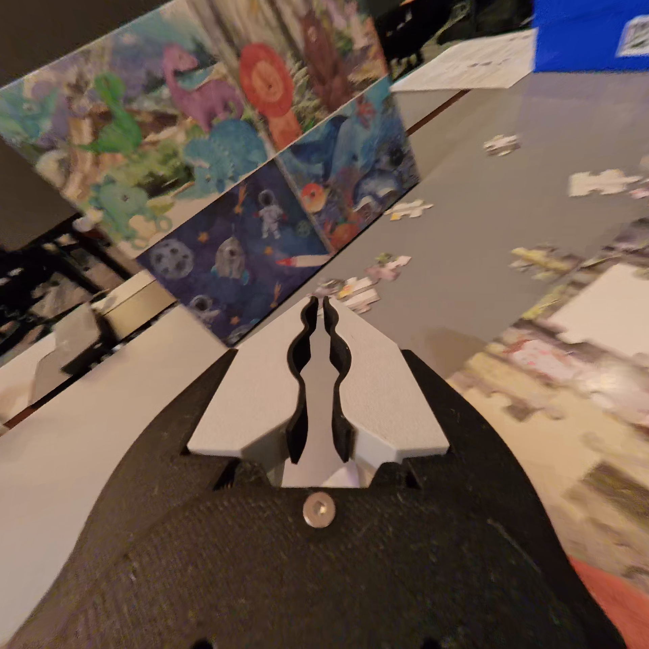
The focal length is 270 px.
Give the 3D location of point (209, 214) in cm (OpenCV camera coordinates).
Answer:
(-9.9, -9.4, 23.3)

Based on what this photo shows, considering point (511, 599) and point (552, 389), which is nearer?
point (511, 599)

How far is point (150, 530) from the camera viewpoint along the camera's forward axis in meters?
0.05

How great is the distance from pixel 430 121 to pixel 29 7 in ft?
1.49

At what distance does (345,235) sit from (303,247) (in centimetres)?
5.3

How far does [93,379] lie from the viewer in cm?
32.2

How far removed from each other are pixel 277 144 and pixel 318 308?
6.01 inches

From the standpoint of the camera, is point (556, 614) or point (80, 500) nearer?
point (556, 614)

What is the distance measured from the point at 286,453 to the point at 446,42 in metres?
2.54

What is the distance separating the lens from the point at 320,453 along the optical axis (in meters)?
0.18

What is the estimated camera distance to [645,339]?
15.6 centimetres

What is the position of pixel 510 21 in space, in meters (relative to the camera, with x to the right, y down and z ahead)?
(1.008, -1.646, 1.477)

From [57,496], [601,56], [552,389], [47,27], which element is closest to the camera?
[552,389]

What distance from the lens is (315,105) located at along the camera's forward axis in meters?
0.25

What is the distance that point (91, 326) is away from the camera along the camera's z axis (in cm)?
36.2

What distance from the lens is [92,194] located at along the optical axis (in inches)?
7.63

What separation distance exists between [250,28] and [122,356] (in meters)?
0.35

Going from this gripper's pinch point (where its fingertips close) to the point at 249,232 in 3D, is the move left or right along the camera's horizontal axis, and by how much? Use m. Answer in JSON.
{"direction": "left", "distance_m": 0.070}

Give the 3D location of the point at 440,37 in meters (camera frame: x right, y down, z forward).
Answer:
(0.724, -1.795, 1.704)

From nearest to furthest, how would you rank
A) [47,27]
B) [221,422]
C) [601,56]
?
1. [221,422]
2. [47,27]
3. [601,56]

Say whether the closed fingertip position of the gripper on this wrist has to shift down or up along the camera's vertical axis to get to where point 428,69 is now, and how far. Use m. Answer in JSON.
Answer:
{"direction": "up", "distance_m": 0.522}

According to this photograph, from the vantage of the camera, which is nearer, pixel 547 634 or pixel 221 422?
pixel 547 634

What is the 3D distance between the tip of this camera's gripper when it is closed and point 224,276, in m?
0.14

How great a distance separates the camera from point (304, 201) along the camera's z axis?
271 mm

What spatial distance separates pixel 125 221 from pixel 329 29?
242 millimetres

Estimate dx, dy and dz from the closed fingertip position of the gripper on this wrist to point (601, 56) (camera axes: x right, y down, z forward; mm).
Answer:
(338, -312, 180)

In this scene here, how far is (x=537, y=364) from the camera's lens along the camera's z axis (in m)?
0.17
